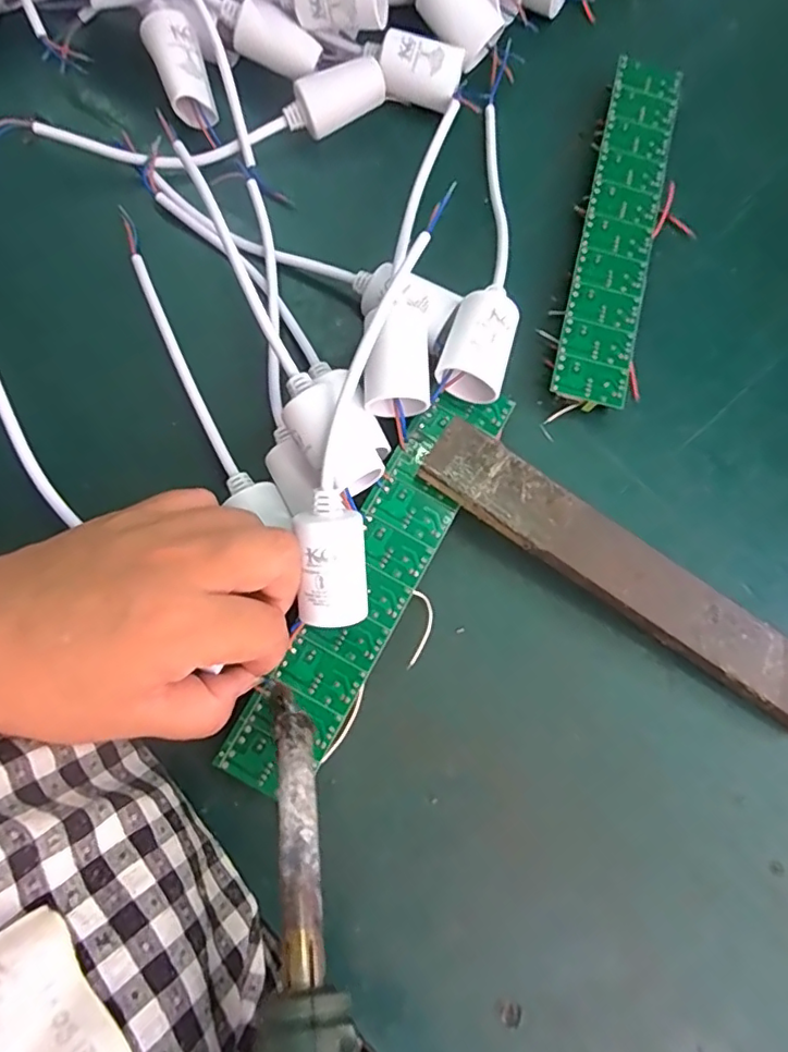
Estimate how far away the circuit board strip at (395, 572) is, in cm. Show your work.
Edge pixels: (475, 407), (251, 786)
Real size ≈ 19.4 cm
Size in pixels = √((475 − 251)² + (786 − 407)²) = 440 px
Focal length ≈ 610 px
Depth = focal length × real size ÷ size in pixels = 610 × 19.4 ÷ 440 = 26.9 cm
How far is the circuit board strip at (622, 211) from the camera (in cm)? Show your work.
Edge pixels: (647, 64), (585, 405)
Real size ≈ 18.0 cm
Size in pixels = √((647 − 585)² + (405 − 64)²) = 347 px
Depth = focal length × real size ÷ size in pixels = 610 × 18.0 ÷ 347 = 31.6 cm
